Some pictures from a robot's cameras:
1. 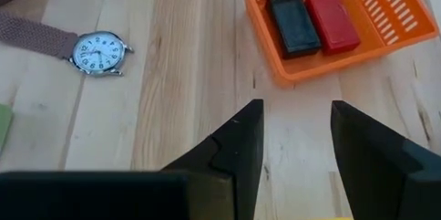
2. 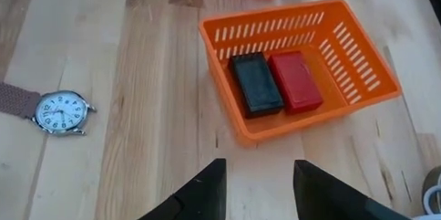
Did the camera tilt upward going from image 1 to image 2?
Yes
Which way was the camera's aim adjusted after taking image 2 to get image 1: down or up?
Down
